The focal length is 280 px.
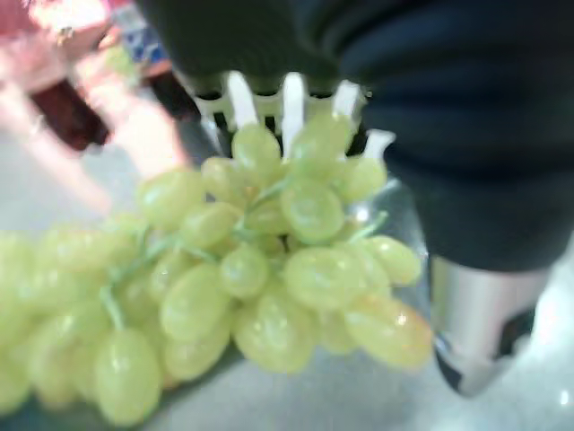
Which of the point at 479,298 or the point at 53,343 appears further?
the point at 53,343

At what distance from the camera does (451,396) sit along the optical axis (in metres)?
0.101

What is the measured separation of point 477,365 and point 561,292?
0.076 meters

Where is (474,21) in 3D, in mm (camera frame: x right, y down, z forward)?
(25, -29, 38)

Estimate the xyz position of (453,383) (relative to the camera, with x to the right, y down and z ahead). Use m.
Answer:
(0.049, 0.046, 0.085)

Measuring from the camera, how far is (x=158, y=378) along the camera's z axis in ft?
0.332

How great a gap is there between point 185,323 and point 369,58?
0.092 m

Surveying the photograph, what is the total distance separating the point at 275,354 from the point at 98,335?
0.070 meters

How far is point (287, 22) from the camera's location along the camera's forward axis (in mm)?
64

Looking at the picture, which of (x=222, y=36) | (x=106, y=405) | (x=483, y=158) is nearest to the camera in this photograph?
(x=483, y=158)

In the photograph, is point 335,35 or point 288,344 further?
point 288,344

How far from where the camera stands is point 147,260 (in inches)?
4.58

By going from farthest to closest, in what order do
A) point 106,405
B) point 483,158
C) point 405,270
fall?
point 405,270, point 106,405, point 483,158

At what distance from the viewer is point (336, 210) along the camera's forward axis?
0.344 feet

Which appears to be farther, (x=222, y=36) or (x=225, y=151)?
(x=225, y=151)

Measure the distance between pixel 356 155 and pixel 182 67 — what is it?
83 mm

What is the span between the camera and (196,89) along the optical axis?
0.326 feet

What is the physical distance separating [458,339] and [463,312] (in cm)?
1.0

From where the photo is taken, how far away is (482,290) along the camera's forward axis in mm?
63

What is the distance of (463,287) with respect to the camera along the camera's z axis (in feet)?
0.216

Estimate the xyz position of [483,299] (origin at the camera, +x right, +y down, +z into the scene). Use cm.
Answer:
(4.4, 1.5, 6.4)

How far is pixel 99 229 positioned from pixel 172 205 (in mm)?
34

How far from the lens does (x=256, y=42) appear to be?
0.072 meters
